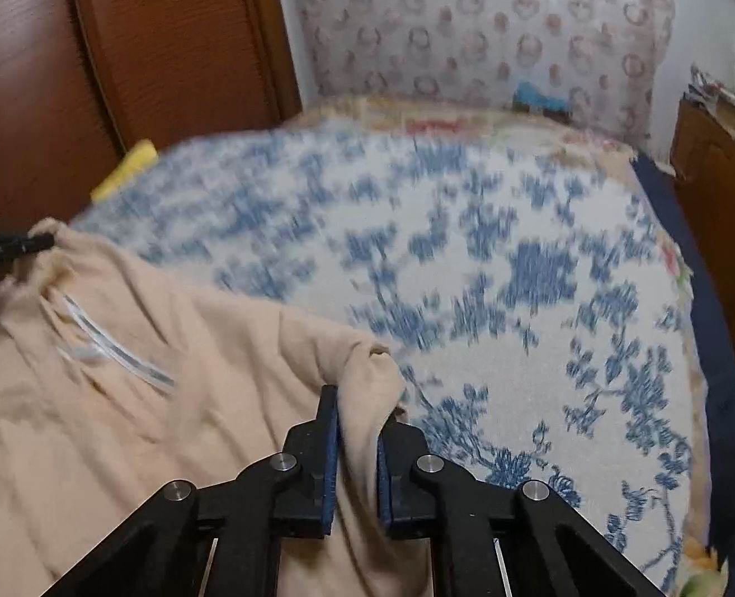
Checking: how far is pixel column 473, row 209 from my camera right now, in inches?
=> 9.7 in
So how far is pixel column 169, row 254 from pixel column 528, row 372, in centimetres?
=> 27.4 cm
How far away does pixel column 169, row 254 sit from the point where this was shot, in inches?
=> 10.0 in
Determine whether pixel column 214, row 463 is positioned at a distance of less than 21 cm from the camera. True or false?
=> true
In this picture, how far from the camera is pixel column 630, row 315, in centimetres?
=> 16.4 cm
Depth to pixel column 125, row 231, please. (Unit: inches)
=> 11.8 in
